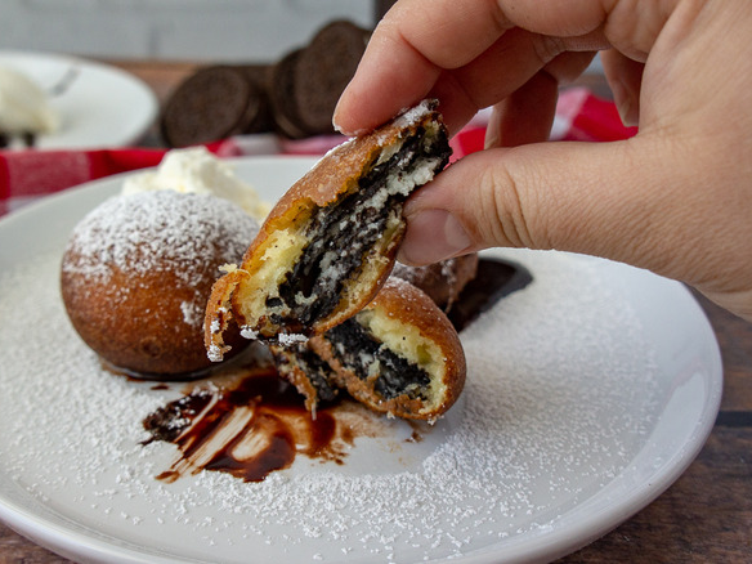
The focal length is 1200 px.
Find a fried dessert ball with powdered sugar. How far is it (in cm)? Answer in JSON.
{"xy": [151, 278], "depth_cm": 28.3}
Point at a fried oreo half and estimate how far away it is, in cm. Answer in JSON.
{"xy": [330, 235], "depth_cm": 23.8}
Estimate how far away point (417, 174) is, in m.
0.235
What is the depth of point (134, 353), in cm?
28.3
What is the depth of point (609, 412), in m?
0.267
